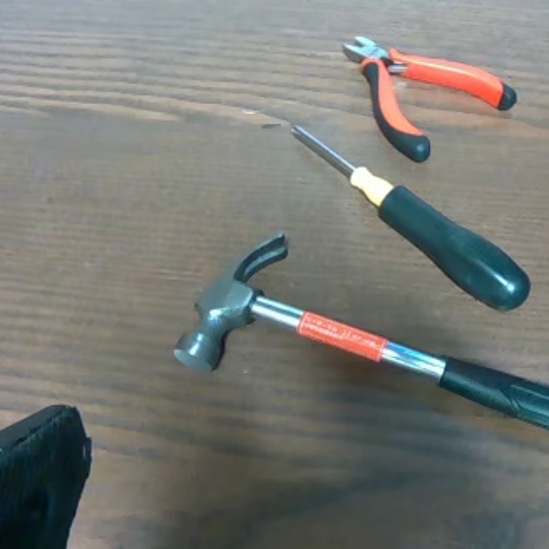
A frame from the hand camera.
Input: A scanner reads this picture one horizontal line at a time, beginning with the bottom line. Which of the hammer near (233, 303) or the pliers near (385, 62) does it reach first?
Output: the hammer
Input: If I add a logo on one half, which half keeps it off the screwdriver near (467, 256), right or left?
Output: left
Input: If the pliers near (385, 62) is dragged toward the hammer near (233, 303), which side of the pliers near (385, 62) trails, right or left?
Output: right
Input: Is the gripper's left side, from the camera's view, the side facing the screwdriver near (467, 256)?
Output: no
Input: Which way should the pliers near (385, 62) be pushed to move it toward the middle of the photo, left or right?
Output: left
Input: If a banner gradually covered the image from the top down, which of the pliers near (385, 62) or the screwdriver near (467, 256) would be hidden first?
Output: the pliers
